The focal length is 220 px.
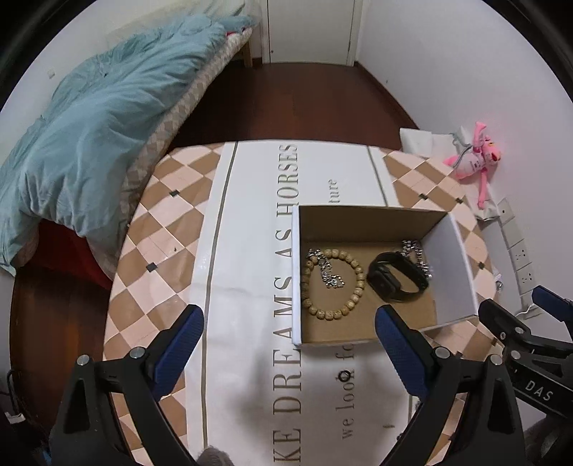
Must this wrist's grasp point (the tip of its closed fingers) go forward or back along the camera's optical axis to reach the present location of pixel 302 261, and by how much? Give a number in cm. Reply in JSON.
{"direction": "forward", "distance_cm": 11.0}

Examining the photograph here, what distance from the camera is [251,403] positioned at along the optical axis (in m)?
0.18

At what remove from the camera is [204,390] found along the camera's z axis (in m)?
0.18

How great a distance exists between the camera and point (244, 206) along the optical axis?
0.28m

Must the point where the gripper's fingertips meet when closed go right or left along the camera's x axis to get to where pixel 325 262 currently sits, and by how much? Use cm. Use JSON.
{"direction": "right", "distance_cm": 4.1}

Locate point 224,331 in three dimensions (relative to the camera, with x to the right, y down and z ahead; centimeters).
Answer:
(-6.7, 9.1, 21.0)

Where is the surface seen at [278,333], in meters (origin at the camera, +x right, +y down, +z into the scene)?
(-0.010, 0.091, 0.211)

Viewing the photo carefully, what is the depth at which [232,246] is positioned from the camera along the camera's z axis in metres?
0.25

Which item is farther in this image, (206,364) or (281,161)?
(281,161)

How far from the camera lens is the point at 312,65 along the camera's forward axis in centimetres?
163.1

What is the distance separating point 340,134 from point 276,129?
34.3 centimetres

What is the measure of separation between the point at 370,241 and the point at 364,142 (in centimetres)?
98.7

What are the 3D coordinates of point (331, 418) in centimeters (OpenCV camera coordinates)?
(4.4, 17.7, 16.8)

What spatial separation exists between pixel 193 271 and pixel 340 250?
0.567 feet

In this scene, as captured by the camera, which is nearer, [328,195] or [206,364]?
[206,364]

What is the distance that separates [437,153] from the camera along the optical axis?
0.71m

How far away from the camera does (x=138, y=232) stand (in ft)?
0.86

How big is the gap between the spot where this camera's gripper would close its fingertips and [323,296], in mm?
104

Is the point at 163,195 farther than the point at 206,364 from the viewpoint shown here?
Yes

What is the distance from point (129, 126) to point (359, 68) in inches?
88.62

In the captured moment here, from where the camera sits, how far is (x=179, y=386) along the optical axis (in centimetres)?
17.8

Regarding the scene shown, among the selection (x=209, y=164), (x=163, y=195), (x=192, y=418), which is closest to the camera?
(x=192, y=418)

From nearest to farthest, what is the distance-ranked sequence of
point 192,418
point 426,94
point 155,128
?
point 192,418 → point 155,128 → point 426,94

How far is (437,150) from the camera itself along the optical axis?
0.71 metres

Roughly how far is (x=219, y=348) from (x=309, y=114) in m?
1.29

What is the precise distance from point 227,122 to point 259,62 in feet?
4.03

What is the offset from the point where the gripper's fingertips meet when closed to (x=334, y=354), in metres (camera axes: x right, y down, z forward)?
(0.047, 0.078, 0.070)
